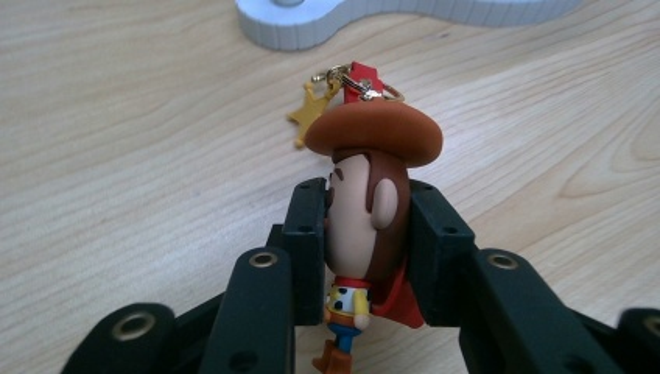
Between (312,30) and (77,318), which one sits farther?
(312,30)

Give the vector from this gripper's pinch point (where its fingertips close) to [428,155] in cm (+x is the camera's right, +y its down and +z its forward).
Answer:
(1.7, -1.5, -1.8)

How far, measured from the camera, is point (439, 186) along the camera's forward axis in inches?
5.84

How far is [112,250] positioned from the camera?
13.2 cm

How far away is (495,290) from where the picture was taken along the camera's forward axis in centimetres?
5.9

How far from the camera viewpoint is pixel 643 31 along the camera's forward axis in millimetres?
200

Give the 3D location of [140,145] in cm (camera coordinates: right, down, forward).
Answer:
(-8.7, -1.9, 15.5)

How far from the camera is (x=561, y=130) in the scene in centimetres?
16.4

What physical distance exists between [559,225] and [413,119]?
0.327 ft

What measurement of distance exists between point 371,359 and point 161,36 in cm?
19.5

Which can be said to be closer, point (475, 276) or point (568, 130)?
point (475, 276)

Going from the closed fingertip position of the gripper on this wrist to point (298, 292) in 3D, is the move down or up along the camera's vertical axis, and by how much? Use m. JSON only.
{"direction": "down", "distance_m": 0.018}

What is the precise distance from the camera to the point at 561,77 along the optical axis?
18.1 cm

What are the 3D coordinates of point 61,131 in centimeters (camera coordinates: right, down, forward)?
(-12.6, -2.6, 15.8)

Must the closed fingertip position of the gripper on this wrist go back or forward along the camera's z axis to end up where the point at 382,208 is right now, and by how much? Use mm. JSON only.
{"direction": "back", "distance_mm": 28}

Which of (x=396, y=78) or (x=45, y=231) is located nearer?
(x=45, y=231)

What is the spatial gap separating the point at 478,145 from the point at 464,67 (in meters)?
0.051

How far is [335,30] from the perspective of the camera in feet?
0.621

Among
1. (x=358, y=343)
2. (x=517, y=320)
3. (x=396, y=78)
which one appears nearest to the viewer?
(x=517, y=320)

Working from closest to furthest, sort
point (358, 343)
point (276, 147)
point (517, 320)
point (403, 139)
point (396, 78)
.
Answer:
point (517, 320) < point (403, 139) < point (358, 343) < point (276, 147) < point (396, 78)

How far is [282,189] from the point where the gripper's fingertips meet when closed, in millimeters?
46

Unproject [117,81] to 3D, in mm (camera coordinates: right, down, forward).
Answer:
(-109, -54, 173)

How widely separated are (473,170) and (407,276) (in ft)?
0.270

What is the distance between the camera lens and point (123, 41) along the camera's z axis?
18.7 cm

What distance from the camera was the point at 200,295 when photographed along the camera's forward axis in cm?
12.5

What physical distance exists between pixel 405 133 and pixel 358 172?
0.016m

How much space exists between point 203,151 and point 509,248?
13.8 cm
